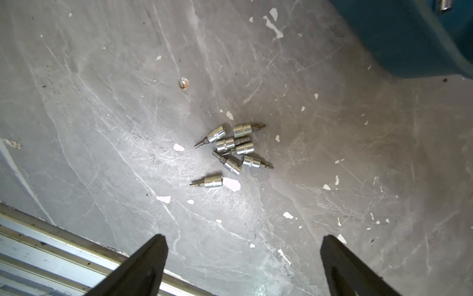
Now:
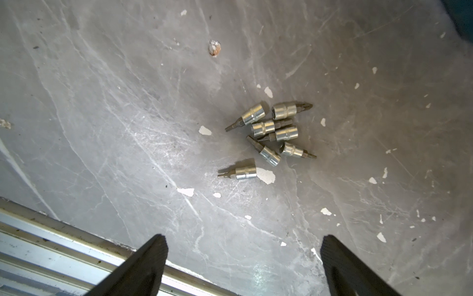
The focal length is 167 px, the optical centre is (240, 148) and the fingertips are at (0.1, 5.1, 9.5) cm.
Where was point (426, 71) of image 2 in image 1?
[360, 96]
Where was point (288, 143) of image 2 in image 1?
[247, 156]
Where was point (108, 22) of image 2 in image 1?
[100, 66]
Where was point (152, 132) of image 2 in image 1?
[135, 149]
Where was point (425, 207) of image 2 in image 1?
[378, 210]
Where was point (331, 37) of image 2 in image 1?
[277, 72]
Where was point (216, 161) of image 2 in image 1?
[188, 172]
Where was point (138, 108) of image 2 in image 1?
[123, 130]
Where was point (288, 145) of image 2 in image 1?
[247, 158]
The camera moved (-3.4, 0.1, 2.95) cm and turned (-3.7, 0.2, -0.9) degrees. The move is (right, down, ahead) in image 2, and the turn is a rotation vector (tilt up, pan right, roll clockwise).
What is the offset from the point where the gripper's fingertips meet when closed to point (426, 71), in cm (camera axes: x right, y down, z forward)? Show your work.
Same point in image 1: (360, 96)
Lens distortion: small
Corrected for the turn = (360, 96) rotated by (3.7, -0.2, 0.9) degrees = (363, 86)
Parallax in x = 363 - 426 = -63 px
Pixels from centre = 363 - 240 = 123 px
Depth = (focal length * move right - pixels from centre * move ahead) / parallax = (167 * (-3.4) - 123 * 2.95) / (-63) = (-567.8 - 362.85) / (-63) = -930.65 / (-63) = 14.8 cm
Right of the camera: about 16.6 cm
Down from the camera: about -6.4 cm
Offset = (right, down, depth) - fingertips = (16.6, -6.4, 14.8) - (0.1, 5.1, 9.5) = (16.5, -11.5, 5.3) cm
Would closing now pinch that exact spot? no
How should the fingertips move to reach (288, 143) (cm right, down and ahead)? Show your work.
Same point in image 1: (247, 156)
Lens distortion: small
Corrected for the turn = (247, 156) rotated by (3.7, -0.2, 0.9) degrees = (246, 145)
Parallax in x = 246 - 288 = -42 px
Pixels from centre = 246 - 240 = 6 px
Depth = (focal length * move right - pixels from centre * move ahead) / parallax = (167 * (-3.4) - 6 * 2.95) / (-42) = (-567.8 - 17.7) / (-42) = -585.5 / (-42) = 13.9 cm
Right of the camera = (x - centre x) * depth / focal length = (288 - 240) * 13.9 / 167 = 4.0 cm
Down from the camera = (y - centre y) * depth / focal length = (143 - 148) * 13.9 / 167 = -0.4 cm
Offset = (right, down, depth) - fingertips = (4.0, -0.4, 13.9) - (0.1, 5.1, 9.5) = (3.9, -5.5, 4.4) cm
Would closing now pinch that exact spot? no
